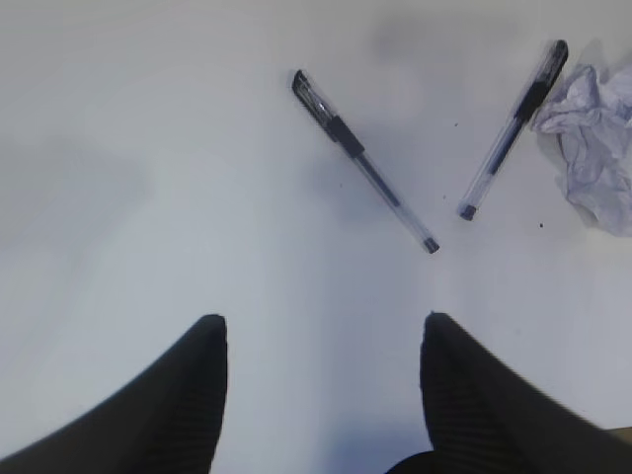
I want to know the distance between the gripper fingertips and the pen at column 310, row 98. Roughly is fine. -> approximately 234 millimeters
